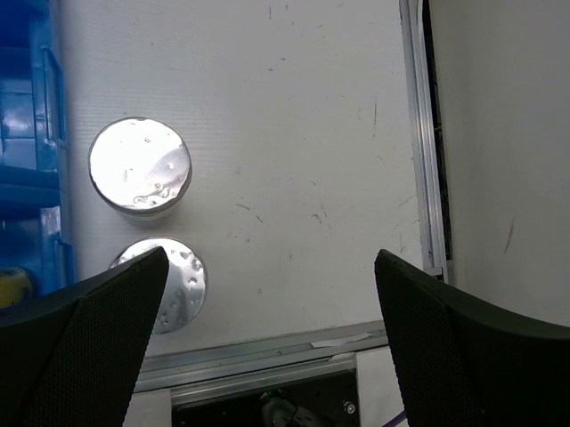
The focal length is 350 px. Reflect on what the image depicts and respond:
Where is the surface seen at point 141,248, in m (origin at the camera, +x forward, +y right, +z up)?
(0.200, -0.083, -0.017)

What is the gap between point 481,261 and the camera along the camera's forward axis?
0.483m

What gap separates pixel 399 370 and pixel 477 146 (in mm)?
458

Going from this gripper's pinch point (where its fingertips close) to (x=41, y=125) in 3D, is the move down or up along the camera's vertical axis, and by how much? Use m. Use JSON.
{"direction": "up", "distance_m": 0.089}

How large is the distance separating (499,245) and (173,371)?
1.395 feet

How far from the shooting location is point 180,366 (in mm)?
343

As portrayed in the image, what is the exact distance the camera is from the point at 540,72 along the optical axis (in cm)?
40.2

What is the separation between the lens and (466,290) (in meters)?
0.506

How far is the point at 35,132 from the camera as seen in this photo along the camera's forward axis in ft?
0.877

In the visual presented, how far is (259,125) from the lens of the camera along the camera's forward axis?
0.386 metres

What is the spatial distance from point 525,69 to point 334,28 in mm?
237

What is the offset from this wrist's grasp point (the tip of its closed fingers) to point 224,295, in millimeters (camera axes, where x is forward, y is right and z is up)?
(210, -56, -63)

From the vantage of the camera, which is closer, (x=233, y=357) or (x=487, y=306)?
(x=487, y=306)

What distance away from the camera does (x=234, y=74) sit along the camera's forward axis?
38.1 cm

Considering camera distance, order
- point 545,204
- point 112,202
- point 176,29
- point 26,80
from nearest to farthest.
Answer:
1. point 112,202
2. point 26,80
3. point 176,29
4. point 545,204

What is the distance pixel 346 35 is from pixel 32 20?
327 mm

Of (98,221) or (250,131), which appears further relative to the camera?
(250,131)

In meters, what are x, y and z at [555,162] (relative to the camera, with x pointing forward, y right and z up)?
(0.389, 0.305, 0.064)

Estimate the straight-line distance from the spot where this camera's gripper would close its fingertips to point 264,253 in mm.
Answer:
229

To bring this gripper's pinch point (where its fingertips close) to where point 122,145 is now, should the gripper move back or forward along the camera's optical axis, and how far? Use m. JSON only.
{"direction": "forward", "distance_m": 0.051}

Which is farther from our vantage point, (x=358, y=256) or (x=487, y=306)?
(x=358, y=256)

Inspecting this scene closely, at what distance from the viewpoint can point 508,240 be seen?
1.454ft

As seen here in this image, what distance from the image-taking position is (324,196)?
40.7 cm

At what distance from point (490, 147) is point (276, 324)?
14.43 inches

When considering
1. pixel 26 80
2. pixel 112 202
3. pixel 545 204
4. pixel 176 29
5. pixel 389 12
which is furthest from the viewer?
pixel 389 12

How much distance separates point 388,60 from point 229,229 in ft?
1.001

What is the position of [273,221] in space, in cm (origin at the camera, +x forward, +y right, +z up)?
(38.4, -1.2, -0.2)
